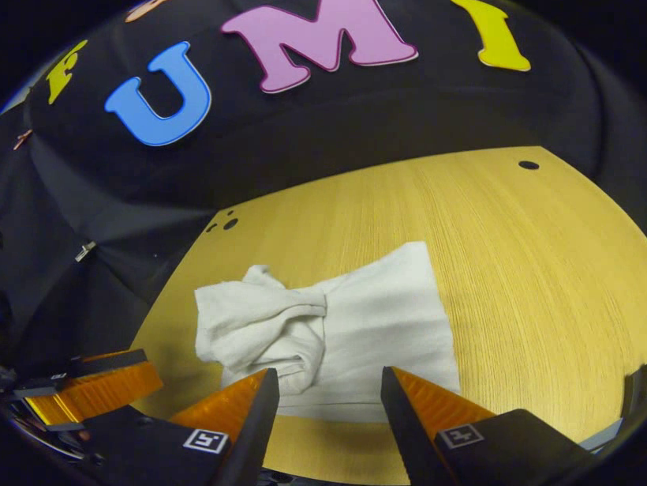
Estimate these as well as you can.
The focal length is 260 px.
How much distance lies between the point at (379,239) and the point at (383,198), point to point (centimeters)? approximately 14.9 cm
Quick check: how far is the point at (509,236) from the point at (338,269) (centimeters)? approximately 29.1 cm
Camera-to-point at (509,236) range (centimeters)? approximately 32.3 cm
